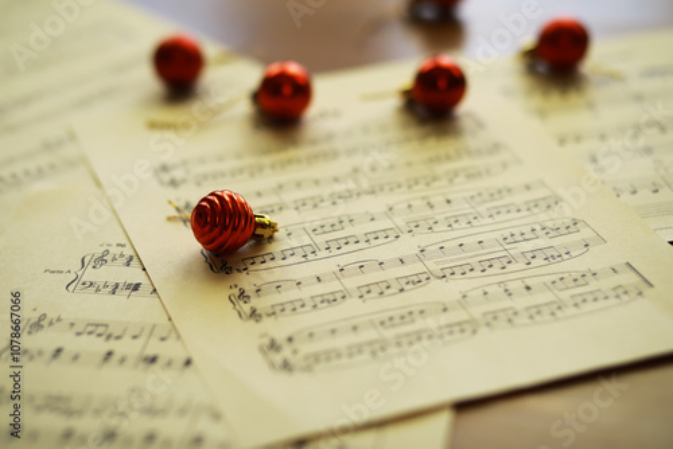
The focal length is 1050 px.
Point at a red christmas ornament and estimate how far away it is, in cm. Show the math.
Location: (228, 222)
Endpoints: (191, 218), (277, 229)
Span in the image = √((277 - 191)² + (229 - 218)²) = 87 px
Actual span ≈ 4.0 cm
Distance = focal length × actual span / span in the image = 1050 × 4.0 / 87 = 48.3 cm
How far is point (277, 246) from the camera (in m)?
0.500
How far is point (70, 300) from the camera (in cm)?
47.3
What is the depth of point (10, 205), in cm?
53.3
